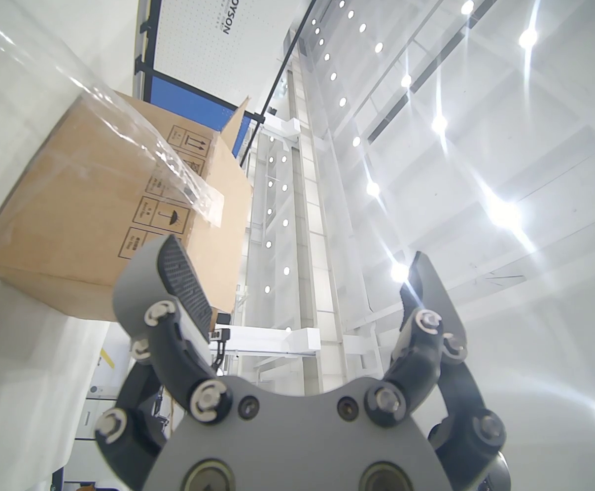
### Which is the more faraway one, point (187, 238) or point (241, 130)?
Point (241, 130).

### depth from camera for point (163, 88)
203.6 cm.

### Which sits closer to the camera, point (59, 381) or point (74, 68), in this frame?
Point (74, 68).

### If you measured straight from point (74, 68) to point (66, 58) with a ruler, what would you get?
2.0 cm.

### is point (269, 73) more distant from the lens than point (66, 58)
Yes.

